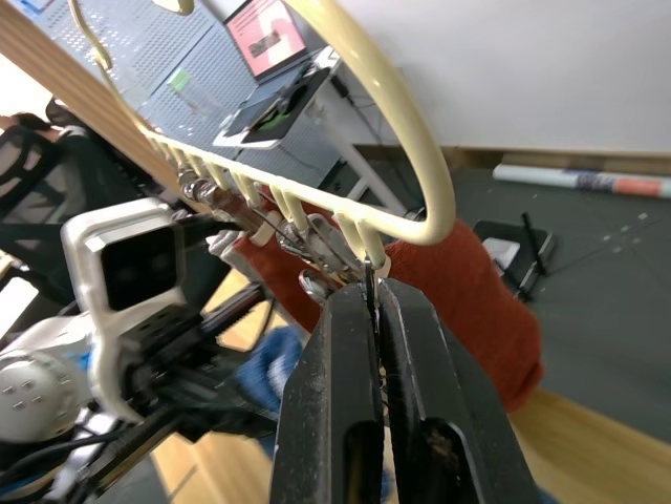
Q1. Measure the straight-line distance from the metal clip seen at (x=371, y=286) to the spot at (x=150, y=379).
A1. Approximately 14.5 cm.

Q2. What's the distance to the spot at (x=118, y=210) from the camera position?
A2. Approximately 20.2 cm.

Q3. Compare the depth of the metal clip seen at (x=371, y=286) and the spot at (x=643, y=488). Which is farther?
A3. The spot at (x=643, y=488).

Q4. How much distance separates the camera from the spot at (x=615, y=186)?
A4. Approximately 100.1 cm.

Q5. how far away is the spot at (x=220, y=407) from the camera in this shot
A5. Approximately 17.4 cm.

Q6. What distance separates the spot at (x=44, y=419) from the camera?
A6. Approximately 25.9 cm.

